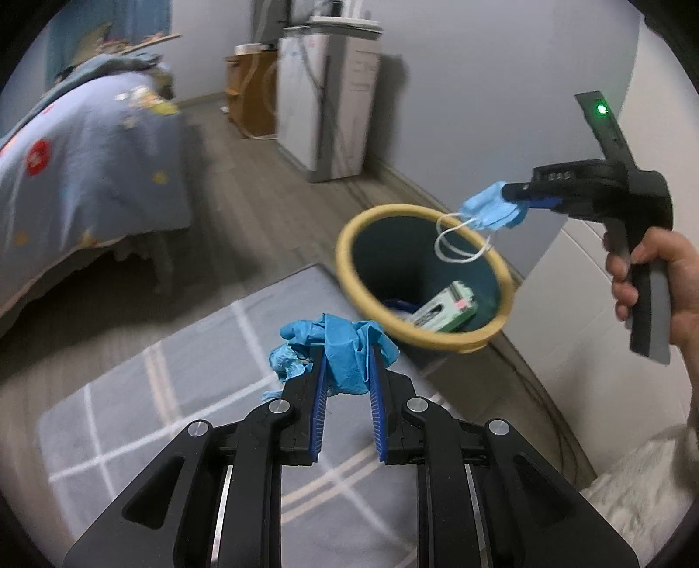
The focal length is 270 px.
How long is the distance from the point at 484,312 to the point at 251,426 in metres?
0.398

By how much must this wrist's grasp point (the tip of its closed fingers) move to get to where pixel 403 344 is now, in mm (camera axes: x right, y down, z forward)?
(63, 33, 182)

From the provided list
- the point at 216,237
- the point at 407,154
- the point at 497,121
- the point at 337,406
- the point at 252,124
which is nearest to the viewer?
the point at 337,406

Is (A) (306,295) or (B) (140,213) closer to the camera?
(A) (306,295)

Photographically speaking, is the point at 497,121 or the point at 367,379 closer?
the point at 367,379

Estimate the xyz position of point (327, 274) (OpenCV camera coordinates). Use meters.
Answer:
(-0.030, -0.019, 0.363)

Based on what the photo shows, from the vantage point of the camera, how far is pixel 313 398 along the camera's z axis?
79 mm

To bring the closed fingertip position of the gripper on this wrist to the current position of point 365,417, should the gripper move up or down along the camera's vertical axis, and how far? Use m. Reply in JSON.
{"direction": "down", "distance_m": 0.095}

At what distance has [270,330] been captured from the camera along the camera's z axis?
297mm

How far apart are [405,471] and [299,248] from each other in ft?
2.018

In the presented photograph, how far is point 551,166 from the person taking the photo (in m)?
0.151

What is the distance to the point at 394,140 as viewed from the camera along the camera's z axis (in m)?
0.881

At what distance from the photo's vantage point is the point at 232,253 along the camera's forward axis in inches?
26.90

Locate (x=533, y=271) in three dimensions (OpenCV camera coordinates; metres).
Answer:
(0.400, -0.037, 0.487)

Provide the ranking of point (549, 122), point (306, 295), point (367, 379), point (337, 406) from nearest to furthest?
point (367, 379) < point (337, 406) < point (306, 295) < point (549, 122)

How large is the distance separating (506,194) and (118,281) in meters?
0.895

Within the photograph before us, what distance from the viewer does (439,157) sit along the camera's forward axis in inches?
29.67

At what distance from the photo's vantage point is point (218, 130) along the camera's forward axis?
1.339 m

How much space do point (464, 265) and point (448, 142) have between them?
489 mm

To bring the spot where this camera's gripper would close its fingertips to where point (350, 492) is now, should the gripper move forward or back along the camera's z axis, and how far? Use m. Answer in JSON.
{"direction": "forward", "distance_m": 0.068}

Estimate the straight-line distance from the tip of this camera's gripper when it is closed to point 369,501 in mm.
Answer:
177

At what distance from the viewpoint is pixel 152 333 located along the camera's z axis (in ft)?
1.625

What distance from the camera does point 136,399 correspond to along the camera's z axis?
213 millimetres

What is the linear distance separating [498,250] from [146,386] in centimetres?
85.0

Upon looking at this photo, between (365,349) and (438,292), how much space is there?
0.430 metres

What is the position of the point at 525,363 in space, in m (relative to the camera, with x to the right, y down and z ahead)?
(0.450, 0.192, 0.563)
